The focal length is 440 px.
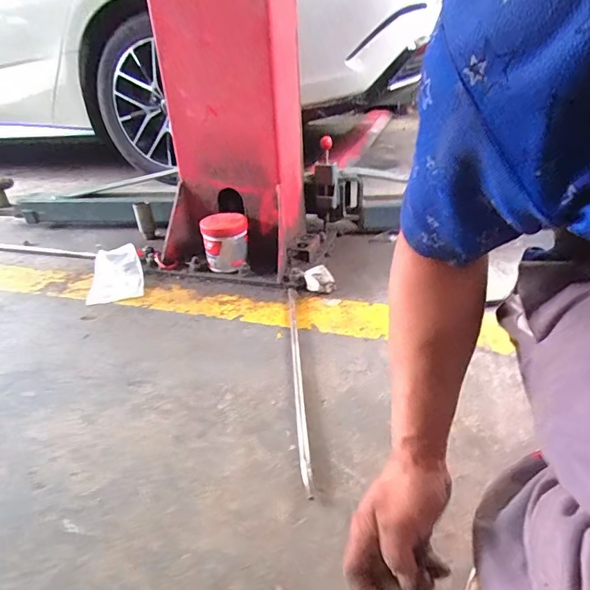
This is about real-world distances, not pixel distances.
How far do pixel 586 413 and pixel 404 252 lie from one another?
0.221m

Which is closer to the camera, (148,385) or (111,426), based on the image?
(111,426)

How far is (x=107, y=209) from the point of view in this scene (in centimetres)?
135.1

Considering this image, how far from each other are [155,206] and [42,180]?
2.743 feet

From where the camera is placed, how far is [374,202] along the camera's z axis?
1253mm

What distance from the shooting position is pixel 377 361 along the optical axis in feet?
2.540

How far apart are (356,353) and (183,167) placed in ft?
2.341

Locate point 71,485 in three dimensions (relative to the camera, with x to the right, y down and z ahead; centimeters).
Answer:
(-29.5, 25.1, 57.8)

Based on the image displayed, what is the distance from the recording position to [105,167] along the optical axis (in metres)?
1.897

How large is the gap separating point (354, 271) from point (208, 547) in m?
0.717

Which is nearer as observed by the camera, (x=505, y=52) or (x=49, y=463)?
(x=505, y=52)

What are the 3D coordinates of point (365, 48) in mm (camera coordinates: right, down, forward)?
(261, -916, 1625)

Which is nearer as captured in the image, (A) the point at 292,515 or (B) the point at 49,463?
(A) the point at 292,515

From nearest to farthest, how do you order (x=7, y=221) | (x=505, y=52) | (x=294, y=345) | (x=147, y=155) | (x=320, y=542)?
(x=505, y=52)
(x=320, y=542)
(x=294, y=345)
(x=7, y=221)
(x=147, y=155)

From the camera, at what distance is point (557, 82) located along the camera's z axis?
16.5cm

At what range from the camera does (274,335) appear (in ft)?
2.831

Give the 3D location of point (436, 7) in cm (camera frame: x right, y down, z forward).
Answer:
(57.9, -117.3, 179.0)

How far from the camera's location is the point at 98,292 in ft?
3.315

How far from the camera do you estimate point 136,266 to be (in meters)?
1.079

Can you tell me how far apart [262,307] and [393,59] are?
4.162 feet

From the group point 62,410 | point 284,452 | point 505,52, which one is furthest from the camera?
point 62,410

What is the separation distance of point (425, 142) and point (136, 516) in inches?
20.95

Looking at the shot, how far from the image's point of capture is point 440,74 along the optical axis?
21.3 cm
